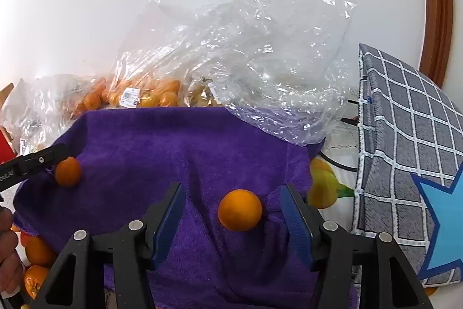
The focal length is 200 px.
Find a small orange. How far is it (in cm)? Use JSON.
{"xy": [240, 209], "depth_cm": 13.9}
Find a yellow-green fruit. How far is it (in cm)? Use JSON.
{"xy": [323, 194], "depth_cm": 17.6}
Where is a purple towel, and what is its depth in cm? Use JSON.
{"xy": [244, 281], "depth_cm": 11.2}
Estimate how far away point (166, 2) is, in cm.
23.0
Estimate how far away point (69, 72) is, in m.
0.428
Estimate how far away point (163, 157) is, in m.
0.225
